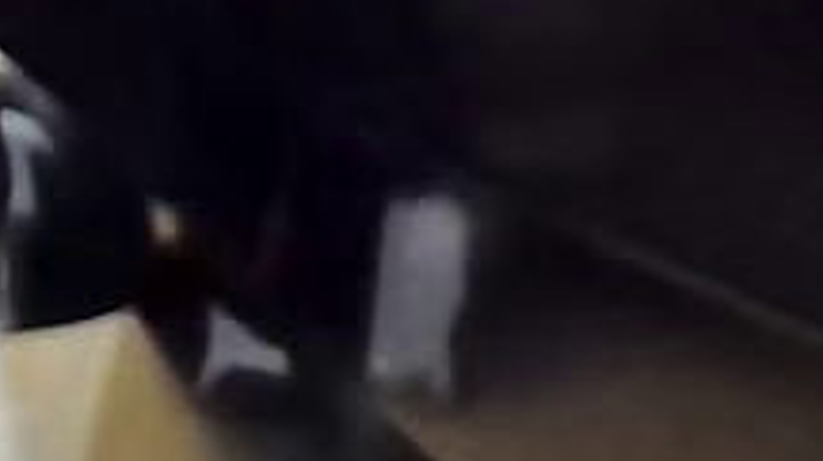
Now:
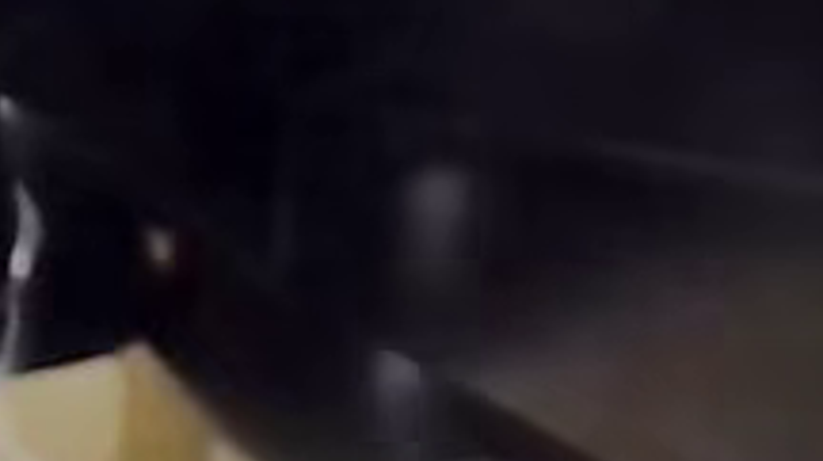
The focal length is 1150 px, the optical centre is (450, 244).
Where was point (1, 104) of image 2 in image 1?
on the gripper
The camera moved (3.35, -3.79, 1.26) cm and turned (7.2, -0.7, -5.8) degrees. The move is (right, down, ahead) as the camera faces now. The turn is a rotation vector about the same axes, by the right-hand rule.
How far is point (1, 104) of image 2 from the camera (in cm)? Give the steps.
Same point in image 1: it moves with the camera, so can't triangulate
Estimated depth: about 10.4 cm
